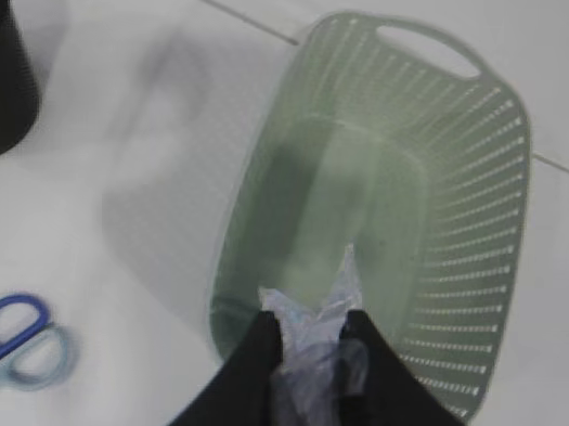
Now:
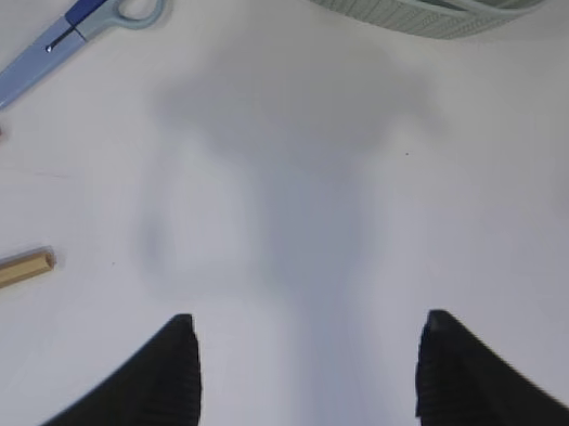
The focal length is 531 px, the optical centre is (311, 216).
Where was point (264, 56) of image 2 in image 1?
[174, 414]
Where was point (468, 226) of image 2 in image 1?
out of view
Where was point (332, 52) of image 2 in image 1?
hidden
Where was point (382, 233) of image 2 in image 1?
out of view
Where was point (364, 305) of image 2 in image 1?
out of view
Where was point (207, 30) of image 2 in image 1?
[113, 386]
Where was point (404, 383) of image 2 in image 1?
out of view
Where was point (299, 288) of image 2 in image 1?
out of view
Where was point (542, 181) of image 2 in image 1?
out of view
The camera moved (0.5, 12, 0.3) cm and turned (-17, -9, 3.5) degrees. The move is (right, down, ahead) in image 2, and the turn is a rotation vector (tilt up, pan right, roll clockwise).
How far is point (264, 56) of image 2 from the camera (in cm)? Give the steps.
Match in image 1: (174, 414)
Lens distortion: small
Without the rotation = (174, 414) rotated by (17, 9, -3.5) degrees = (273, 250)
Parallax in y = 250 - 56 = 194 px
Pixels from centre = 250 - 216 = 34 px
Depth = (focal length * move down - pixels from centre * move ahead) / parallax = (531 * 12 - 34 * 0.3) / 194 = (6372 - 10.2) / 194 = 6361.8 / 194 = 32.8 cm
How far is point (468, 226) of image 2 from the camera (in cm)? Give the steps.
Match in image 1: out of view, so can't triangulate
Depth by eye ~ 35.0 cm
